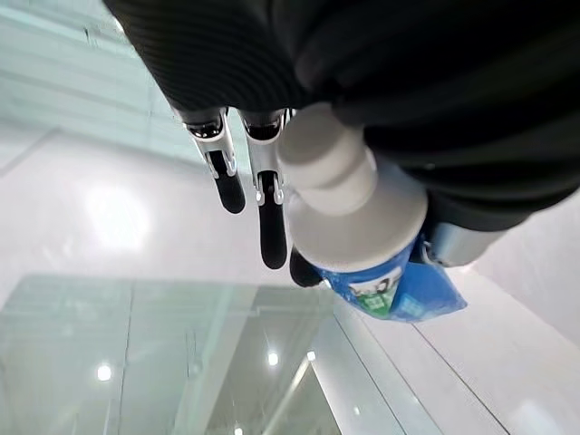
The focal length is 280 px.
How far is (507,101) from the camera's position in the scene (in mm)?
42

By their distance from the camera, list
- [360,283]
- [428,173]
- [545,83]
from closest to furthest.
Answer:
[545,83]
[428,173]
[360,283]

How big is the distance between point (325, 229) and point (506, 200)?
0.048 meters

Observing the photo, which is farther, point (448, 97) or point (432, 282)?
point (432, 282)

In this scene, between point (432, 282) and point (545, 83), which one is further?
point (432, 282)

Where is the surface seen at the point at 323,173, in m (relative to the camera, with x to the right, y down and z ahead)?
(0.007, -0.015, 0.069)

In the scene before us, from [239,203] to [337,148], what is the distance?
0.403 feet

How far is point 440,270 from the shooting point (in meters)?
0.134

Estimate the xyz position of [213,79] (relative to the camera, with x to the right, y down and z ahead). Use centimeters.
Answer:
(-2.1, -3.9, 7.2)

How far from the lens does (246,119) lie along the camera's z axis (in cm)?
10.7

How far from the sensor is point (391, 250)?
0.084 meters

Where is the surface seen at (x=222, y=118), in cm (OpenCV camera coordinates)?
(-2.9, -4.6, 11.2)

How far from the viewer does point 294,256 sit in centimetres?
13.3

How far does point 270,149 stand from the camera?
133 millimetres

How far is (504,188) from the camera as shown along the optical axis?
0.182 ft

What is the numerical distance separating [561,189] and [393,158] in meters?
0.036

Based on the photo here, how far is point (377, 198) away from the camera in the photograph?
0.086 m

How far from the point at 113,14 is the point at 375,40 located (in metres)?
0.049

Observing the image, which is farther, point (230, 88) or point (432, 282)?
point (432, 282)

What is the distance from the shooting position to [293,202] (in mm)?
100

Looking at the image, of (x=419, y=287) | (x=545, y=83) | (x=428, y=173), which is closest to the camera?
(x=545, y=83)

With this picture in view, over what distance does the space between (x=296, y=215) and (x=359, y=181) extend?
29mm

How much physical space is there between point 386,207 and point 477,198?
2.5 centimetres
